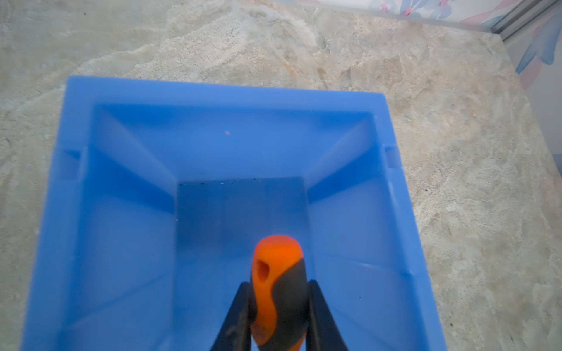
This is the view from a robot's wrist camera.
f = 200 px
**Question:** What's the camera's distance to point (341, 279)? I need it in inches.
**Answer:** 5.5 inches

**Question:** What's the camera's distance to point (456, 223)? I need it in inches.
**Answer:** 9.4 inches

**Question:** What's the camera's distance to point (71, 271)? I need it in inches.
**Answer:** 2.7 inches

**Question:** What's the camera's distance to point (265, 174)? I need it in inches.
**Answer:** 7.4 inches

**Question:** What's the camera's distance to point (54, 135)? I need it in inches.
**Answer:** 6.8 inches

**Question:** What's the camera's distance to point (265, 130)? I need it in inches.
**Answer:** 4.5 inches

